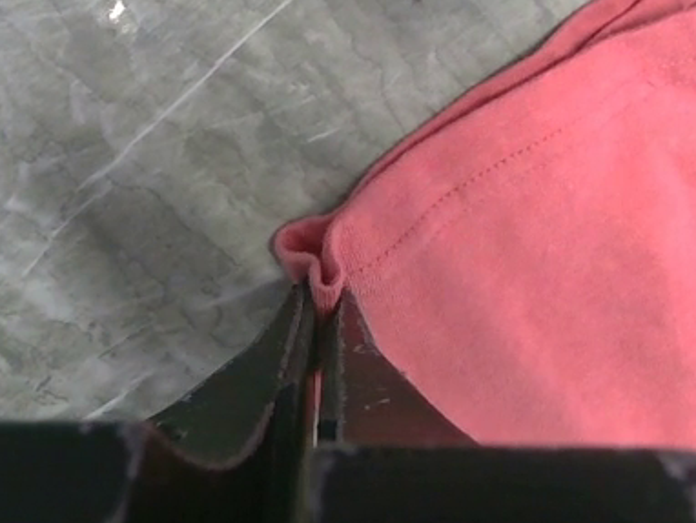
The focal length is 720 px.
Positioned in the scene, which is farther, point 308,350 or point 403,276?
point 403,276

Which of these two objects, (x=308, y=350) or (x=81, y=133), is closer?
(x=308, y=350)

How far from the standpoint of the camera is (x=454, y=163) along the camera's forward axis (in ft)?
0.524

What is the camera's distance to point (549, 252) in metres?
0.178

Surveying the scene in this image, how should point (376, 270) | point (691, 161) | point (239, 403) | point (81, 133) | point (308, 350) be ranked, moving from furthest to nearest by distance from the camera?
point (691, 161) > point (376, 270) > point (81, 133) > point (308, 350) > point (239, 403)

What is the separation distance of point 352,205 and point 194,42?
1.84 inches

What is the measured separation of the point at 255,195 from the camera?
146 millimetres

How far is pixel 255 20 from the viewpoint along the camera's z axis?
135mm

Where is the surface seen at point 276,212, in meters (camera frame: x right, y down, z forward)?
(-0.015, -0.010, 0.149)

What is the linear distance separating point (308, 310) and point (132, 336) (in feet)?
0.127

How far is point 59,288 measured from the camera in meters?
0.136

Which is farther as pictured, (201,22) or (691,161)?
(691,161)

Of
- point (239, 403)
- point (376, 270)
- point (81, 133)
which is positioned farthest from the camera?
point (376, 270)

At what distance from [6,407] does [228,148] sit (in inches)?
2.60

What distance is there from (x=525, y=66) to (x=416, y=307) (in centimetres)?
6.0

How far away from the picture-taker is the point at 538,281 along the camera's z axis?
18.0cm

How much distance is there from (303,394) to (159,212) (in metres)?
0.063

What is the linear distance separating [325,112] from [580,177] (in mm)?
68

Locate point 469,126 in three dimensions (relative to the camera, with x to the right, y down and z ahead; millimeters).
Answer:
(27, -30, 157)

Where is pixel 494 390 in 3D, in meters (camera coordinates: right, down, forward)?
(0.038, 0.033, 0.185)

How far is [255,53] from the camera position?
0.451 ft

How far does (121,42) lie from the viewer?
0.127 meters

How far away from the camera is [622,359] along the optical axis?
0.200 metres
